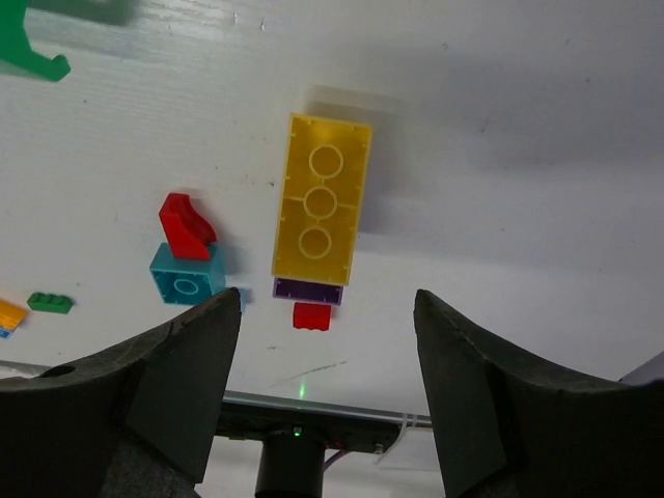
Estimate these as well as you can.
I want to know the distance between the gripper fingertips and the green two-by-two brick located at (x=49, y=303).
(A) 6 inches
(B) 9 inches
B
